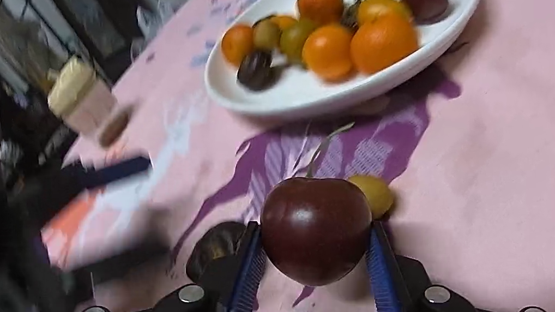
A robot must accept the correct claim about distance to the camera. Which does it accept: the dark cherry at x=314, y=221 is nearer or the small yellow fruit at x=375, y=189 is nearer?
the dark cherry is nearer
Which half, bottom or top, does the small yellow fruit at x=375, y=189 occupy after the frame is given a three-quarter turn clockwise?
top
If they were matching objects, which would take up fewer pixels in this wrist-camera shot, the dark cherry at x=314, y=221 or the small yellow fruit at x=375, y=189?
the small yellow fruit
